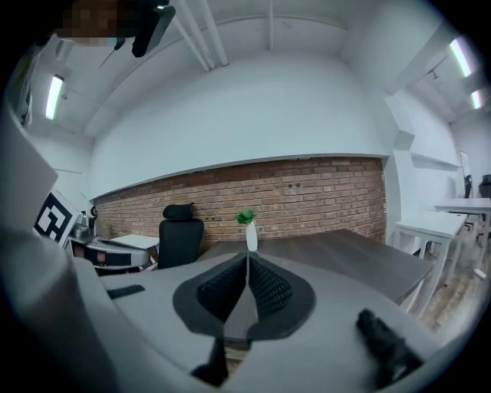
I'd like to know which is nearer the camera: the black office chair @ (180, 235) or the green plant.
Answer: the green plant
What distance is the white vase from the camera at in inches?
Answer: 30.6 in
